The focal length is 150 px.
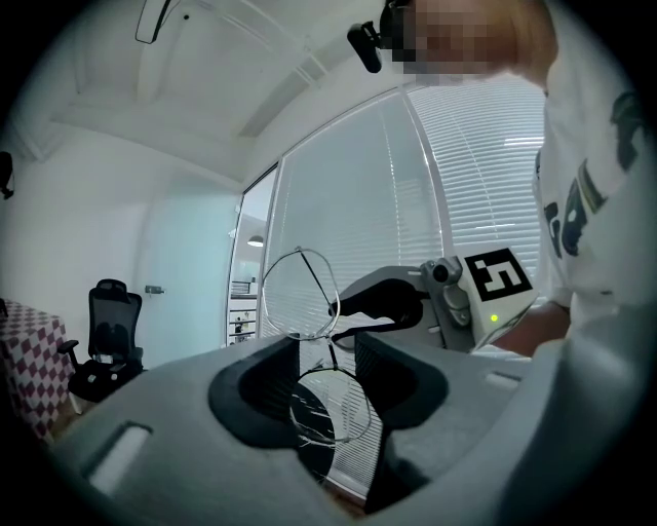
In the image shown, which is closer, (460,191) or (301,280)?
(460,191)

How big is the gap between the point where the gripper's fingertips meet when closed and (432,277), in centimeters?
11.2

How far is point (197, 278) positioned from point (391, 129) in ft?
7.057

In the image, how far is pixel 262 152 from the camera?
64.81 inches

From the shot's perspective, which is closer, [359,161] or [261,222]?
[359,161]

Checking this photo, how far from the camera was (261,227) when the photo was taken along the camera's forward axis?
86.99 inches

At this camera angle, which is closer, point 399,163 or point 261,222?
point 399,163

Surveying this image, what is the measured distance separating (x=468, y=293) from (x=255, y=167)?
222.6 centimetres

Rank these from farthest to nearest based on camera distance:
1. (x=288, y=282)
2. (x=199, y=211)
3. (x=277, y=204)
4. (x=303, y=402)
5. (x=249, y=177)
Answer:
(x=249, y=177) > (x=199, y=211) > (x=277, y=204) > (x=288, y=282) > (x=303, y=402)

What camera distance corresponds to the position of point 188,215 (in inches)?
53.45

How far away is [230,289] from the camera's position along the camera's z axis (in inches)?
66.36

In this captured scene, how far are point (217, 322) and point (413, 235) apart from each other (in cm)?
210.7

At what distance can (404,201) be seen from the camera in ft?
1.868

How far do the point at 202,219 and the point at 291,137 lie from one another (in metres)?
1.331

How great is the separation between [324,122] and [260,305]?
4.801ft

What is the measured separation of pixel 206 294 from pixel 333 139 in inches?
77.31

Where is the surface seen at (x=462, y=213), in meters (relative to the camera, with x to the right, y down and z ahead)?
(0.469, -0.169, 0.431)

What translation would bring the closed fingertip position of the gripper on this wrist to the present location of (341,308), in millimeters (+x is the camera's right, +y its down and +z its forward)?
(6, -1, 57)

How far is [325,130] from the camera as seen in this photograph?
954 mm

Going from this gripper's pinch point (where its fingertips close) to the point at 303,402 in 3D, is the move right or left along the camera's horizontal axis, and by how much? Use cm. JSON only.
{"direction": "left", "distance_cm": 12.6}

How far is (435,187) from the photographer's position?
1.628ft

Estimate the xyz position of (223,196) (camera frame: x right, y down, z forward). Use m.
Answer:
(-1.329, -0.818, 1.662)

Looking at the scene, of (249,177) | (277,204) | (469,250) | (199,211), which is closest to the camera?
(469,250)

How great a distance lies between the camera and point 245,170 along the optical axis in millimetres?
1897

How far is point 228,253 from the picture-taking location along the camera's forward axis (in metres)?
1.706

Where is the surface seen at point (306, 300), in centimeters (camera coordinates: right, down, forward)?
(-11.7, 21.0, 80.9)

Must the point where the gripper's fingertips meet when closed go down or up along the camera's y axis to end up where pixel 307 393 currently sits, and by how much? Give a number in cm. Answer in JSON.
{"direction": "down", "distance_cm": 60.5}
